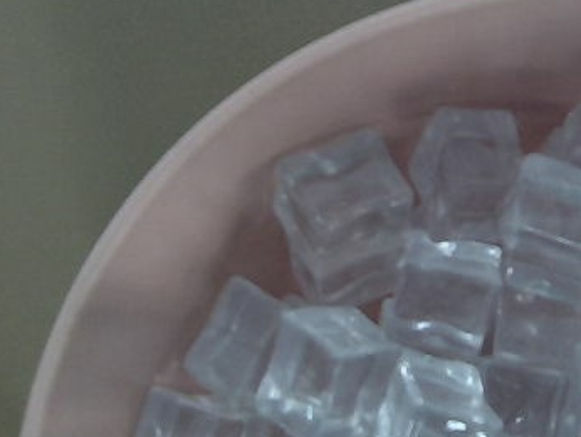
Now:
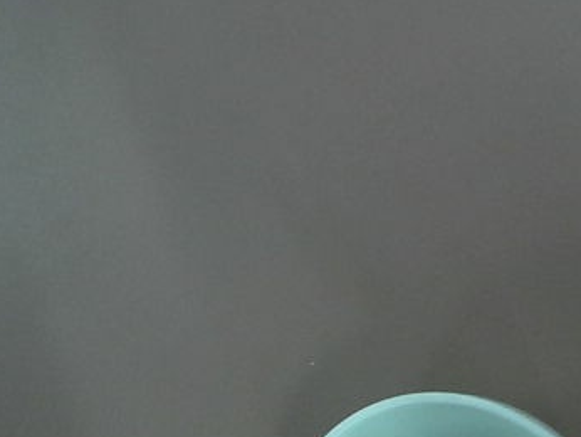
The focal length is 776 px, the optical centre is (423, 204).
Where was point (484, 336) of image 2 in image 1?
out of view
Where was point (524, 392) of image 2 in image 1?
out of view
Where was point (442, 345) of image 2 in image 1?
out of view
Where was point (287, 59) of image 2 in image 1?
out of view
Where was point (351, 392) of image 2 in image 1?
out of view
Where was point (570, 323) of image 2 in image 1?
out of view
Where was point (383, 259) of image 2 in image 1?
out of view
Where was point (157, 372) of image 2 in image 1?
out of view
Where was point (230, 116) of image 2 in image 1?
out of view
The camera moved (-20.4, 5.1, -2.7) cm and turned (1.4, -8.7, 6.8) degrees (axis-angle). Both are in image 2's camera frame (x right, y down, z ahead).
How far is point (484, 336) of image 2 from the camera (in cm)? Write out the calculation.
Same point in image 1: out of view, so can't triangulate
Depth ≈ 33.0 cm
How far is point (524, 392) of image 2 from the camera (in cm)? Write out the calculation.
Same point in image 1: out of view, so can't triangulate
Depth ≈ 32.4 cm
